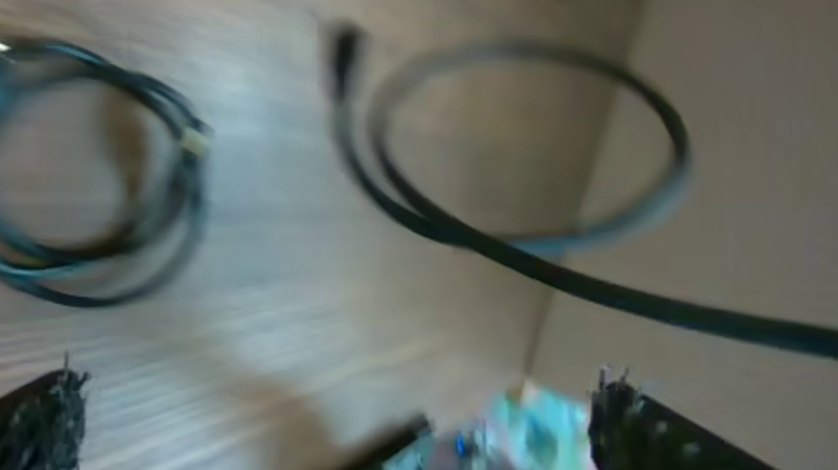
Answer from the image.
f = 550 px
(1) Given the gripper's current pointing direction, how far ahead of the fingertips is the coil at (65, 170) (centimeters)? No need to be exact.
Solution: 16
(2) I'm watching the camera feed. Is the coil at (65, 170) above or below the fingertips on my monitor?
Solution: above
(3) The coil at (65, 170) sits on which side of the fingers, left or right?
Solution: left
